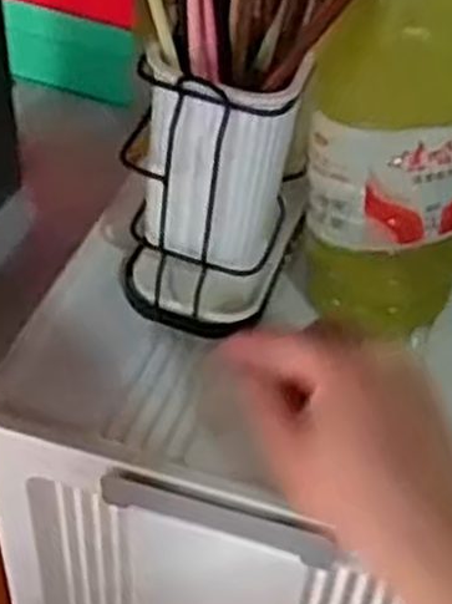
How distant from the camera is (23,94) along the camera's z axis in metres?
1.002

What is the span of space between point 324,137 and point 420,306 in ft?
0.441

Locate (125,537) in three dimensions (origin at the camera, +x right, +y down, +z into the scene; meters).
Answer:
(-0.061, 0.141, 0.566)

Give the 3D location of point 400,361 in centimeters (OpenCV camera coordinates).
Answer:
(7.9, 2.7, 43.8)

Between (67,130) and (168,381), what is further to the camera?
(67,130)

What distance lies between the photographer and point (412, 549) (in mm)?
399

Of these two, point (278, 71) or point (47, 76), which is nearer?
point (278, 71)

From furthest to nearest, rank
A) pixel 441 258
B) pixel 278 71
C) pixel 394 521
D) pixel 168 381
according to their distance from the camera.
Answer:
pixel 441 258 → pixel 168 381 → pixel 278 71 → pixel 394 521

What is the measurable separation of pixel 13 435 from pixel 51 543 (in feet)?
0.341

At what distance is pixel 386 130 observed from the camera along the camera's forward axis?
1.725 feet

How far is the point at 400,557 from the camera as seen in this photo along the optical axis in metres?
0.403

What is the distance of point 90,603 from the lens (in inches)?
24.59

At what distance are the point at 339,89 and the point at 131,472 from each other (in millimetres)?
226

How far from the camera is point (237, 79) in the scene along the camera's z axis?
0.530m

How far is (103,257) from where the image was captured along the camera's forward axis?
63.5cm

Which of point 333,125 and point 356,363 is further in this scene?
point 333,125

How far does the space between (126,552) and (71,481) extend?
7.3 cm

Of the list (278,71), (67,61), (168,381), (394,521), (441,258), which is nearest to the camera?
(394,521)

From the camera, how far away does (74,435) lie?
1.700 ft

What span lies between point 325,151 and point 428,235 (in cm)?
8.2

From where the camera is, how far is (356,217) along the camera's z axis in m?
0.559

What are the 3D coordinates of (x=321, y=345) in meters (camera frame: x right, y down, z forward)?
(0.043, 0.020, 0.439)

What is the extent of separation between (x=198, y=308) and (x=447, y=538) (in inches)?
9.31
